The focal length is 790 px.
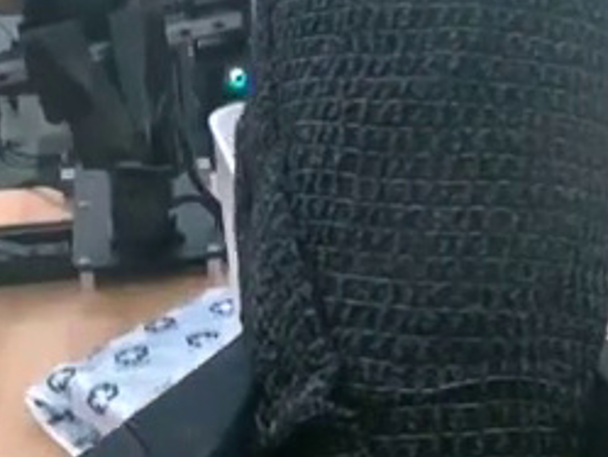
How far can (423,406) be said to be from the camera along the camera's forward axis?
7.6cm

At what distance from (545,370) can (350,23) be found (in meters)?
0.041

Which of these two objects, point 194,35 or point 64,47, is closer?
point 64,47

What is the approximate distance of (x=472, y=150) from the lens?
79mm

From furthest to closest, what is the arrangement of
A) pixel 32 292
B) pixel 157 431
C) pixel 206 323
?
1. pixel 32 292
2. pixel 206 323
3. pixel 157 431

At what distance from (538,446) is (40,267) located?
2.137ft

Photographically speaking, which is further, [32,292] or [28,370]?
[32,292]

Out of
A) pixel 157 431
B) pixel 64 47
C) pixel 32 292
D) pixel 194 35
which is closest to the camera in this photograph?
pixel 157 431

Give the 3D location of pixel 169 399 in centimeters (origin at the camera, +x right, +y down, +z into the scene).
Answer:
(-1.4, 1.7, 8.1)

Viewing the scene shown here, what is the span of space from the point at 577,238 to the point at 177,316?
0.510 m

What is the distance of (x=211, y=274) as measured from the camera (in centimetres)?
69.5

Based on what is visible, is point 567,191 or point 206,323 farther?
point 206,323

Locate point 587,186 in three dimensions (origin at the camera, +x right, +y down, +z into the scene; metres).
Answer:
(0.029, -0.004, 0.081)

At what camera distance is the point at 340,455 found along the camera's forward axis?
7.7 centimetres

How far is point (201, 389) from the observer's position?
8.4cm

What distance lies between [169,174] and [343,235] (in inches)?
23.82

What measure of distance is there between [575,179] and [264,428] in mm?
41

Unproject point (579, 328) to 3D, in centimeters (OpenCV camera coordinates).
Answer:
(2.8, 1.0, 8.0)

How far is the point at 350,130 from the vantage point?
0.082 m

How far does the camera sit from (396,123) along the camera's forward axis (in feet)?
0.265

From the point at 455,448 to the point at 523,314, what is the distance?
0.015m

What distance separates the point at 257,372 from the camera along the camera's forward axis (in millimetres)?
85

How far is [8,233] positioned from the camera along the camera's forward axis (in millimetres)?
704
